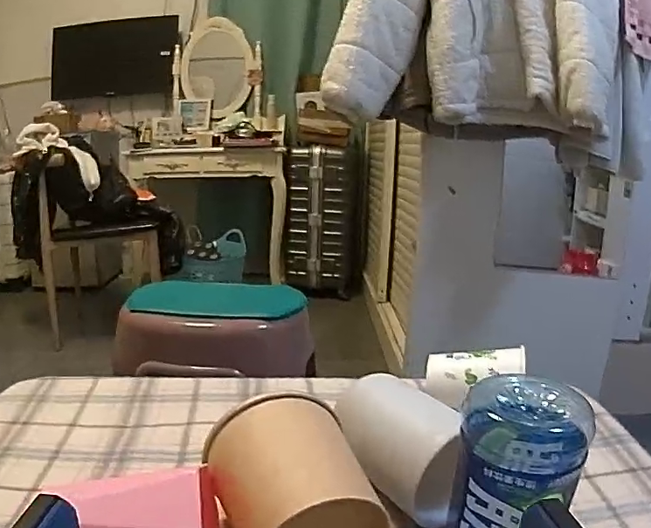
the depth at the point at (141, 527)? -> 8.8 in
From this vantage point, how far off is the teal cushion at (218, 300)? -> 36.1 in
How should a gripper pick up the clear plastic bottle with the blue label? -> Grip it gently around its sides with light, even pressure so the thin plastic doesn't get crushed.
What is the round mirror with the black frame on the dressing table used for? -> The mirror on the dressing table is oval with a white or cream frame, not black, and it would be used for looking at oneself.
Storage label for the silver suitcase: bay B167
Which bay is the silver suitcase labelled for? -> The silver suitcase is labelled for bay B167.
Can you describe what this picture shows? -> A plaid-covered surface holds several paper cups, a plastic bottle and a pink object, with a stool, a cluttered chair, a dressing table, a suitcase, a wall-mounted screen and a hanging fluffy white jacket beyond it.
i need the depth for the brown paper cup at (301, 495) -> 9.1 in
